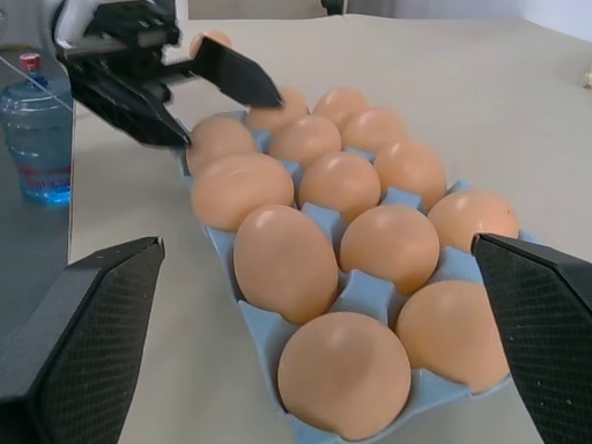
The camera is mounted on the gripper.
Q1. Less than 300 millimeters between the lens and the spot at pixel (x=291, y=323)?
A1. Yes.

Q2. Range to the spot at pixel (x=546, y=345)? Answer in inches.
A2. 3.0 inches, roughly.

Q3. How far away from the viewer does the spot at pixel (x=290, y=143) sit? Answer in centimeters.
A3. The camera is 25.8 centimeters from the spot at pixel (x=290, y=143).

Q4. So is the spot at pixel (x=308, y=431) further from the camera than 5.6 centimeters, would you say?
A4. Yes.

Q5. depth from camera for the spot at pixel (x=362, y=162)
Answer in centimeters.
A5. It's roughly 23.1 centimeters from the lens.

